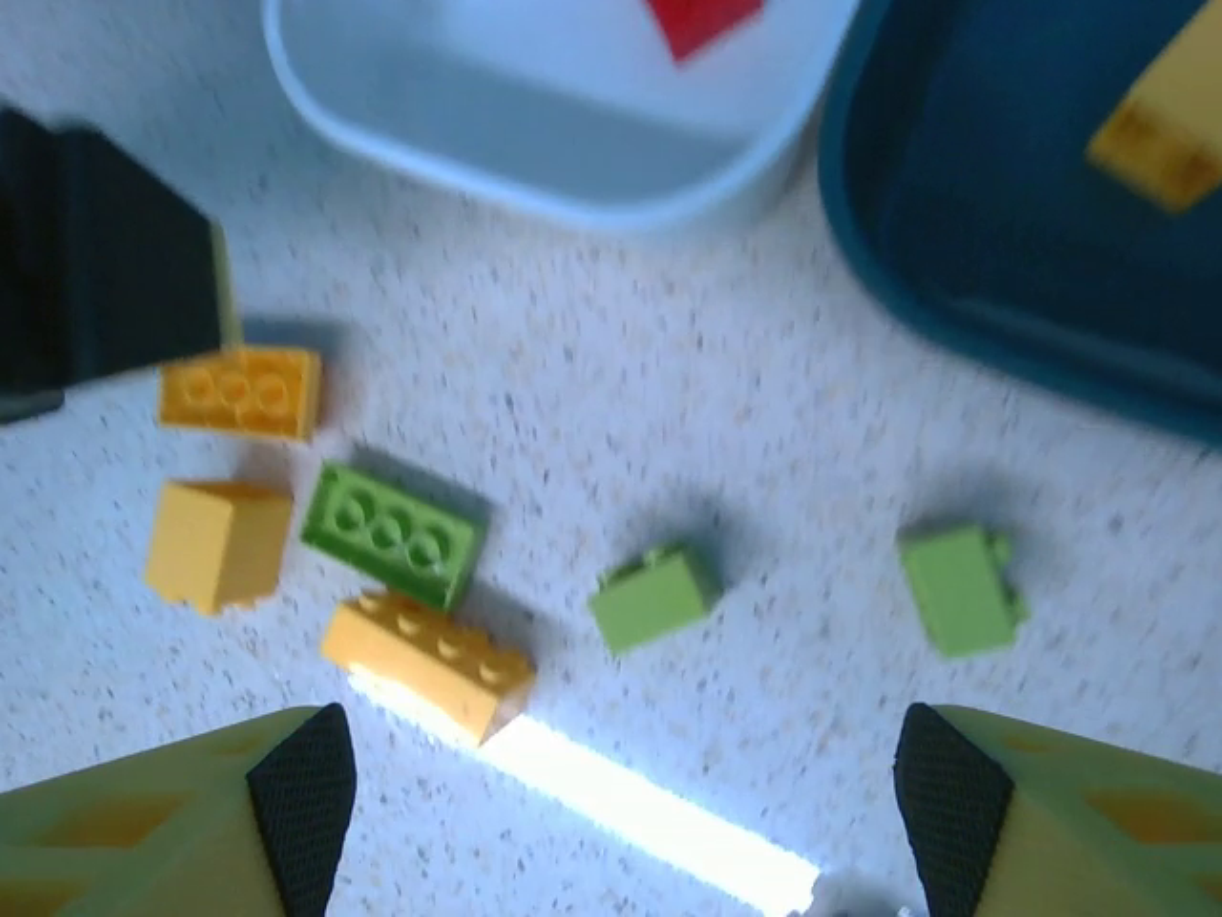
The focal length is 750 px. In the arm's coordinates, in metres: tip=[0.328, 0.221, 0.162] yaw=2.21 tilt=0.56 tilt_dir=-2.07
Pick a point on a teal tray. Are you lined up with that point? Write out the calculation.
Teal tray: at (995, 270)
Where the gripper would land: (743, 596)
Gap right in the picture: about 0.075 m
Gap up in the picture: about 0.096 m
Picture right, in the arm's axes = (cos(yaw), sin(yaw)) = (cos(2.21), sin(2.21)) = (-0.597, 0.803)
Picture up, in the arm's axes = (-sin(yaw), cos(yaw)) = (-0.803, -0.597)
Move = gap right * picture right + gap up * picture up = 0.075 * (-0.597, 0.803) + 0.096 * (-0.803, -0.597) = (-0.122, 0.003) m
New position = tip + move = (0.328, 0.221) + (-0.122, 0.003) = (0.206, 0.224) m
Distance to move = sqrt((-0.122)^2 + 0.003^2) = 0.122 m
Lined up (within 0.02 m)? 0.122 >= 0.02, so no
